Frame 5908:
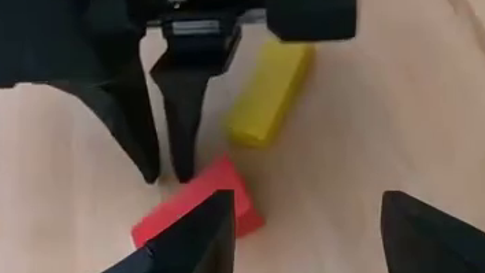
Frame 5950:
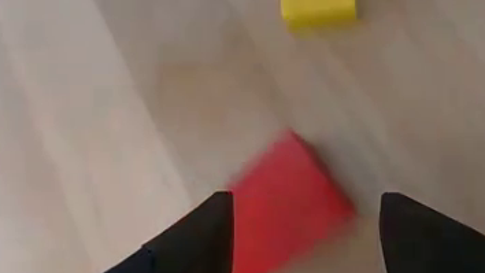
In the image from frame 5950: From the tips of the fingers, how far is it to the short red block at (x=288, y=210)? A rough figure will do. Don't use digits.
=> seventeen millimetres
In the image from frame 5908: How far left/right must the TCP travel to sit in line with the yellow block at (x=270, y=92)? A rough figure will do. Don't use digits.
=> left: eleven millimetres
